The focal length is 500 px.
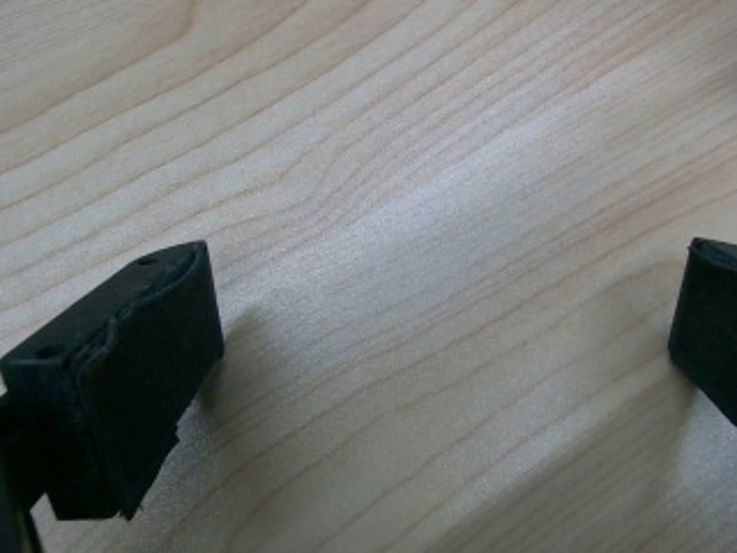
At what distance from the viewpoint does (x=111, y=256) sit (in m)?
0.11

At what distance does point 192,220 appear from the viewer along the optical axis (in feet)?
0.37

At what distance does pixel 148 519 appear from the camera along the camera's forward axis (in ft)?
0.29

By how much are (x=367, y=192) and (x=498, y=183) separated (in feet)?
0.10

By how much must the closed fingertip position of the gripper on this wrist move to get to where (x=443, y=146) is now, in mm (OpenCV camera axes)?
(-2, -32, 6)

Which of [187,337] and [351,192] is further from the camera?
[351,192]

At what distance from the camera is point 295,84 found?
12.6 centimetres

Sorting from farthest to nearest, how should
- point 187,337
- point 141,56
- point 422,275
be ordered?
point 141,56 → point 422,275 → point 187,337

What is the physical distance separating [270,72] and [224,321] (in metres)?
0.07

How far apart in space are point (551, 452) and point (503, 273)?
0.119ft

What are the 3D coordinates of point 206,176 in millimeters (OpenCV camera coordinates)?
(-36, -23, 117)

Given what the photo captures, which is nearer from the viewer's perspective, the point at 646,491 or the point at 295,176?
the point at 646,491

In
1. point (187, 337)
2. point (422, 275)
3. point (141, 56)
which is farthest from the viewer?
point (141, 56)

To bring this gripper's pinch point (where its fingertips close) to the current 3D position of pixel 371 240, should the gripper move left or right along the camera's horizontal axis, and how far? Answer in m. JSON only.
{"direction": "left", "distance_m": 0.019}

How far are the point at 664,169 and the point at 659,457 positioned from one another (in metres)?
0.06

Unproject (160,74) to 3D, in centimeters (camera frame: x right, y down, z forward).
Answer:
(-5.2, -5.0, 12.9)

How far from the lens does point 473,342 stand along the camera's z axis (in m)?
0.10

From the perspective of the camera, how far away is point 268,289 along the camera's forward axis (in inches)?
4.13

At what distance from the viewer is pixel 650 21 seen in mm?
127

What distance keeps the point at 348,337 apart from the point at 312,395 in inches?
0.51

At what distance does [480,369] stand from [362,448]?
0.087 ft

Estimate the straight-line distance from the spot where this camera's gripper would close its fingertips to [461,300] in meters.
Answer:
0.01

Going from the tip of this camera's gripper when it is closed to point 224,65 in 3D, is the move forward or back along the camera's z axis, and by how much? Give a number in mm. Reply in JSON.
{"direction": "forward", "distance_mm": 19}

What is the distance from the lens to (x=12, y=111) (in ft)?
0.42

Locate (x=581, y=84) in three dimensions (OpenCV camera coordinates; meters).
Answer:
(0.053, -0.048, 0.121)

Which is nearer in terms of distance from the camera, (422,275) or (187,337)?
(187,337)

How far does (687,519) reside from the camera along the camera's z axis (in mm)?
82
